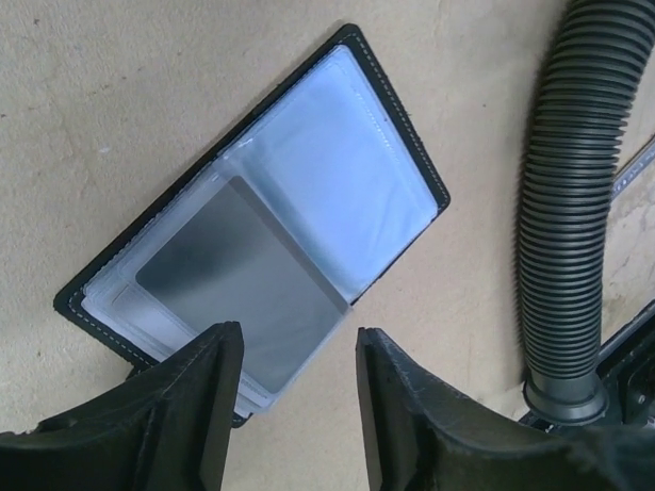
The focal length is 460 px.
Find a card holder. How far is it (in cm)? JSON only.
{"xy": [279, 228], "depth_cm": 18.3}
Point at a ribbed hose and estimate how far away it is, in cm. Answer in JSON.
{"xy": [608, 34], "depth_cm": 22.7}
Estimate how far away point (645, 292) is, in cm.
41.7
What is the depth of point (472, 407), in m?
0.082
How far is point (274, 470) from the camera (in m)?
0.244
